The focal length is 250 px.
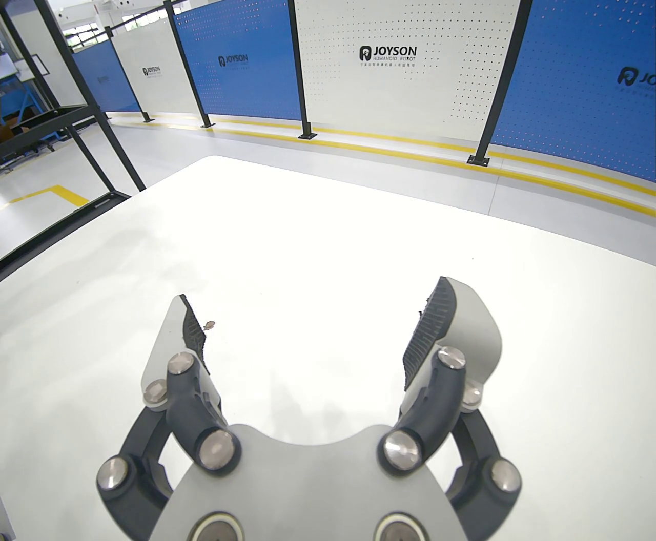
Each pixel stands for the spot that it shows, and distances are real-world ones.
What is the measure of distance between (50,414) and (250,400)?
0.203m

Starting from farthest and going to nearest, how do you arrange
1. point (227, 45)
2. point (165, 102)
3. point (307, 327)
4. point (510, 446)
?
point (165, 102) → point (227, 45) → point (307, 327) → point (510, 446)

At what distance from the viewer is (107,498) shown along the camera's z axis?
2.37 inches

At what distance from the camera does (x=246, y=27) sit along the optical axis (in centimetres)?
189.3

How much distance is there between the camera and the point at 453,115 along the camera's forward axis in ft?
5.317

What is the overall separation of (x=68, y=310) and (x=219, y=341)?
232mm

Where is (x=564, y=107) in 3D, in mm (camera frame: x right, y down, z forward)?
(1417, -972, 1262)

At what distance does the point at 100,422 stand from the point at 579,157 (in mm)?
2317

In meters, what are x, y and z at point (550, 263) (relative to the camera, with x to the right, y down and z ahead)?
(0.292, -0.018, 0.296)

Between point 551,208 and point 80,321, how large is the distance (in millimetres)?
1941

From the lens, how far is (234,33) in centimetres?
197.2

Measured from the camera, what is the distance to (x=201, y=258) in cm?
36.5

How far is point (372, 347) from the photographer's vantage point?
25.0cm

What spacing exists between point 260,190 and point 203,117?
3.060 metres

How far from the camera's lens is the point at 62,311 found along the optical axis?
324 millimetres

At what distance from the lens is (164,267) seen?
35.9 cm

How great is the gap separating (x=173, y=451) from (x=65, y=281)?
1.088 feet

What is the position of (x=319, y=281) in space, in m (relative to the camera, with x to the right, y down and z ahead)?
(0.001, 0.008, 0.314)

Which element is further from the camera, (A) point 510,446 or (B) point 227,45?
(B) point 227,45

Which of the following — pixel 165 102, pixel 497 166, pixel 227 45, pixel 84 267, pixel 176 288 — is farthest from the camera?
pixel 165 102

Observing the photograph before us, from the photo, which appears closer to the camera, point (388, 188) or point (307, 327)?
point (307, 327)

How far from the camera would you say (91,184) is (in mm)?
2075

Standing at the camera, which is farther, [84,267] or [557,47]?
[557,47]
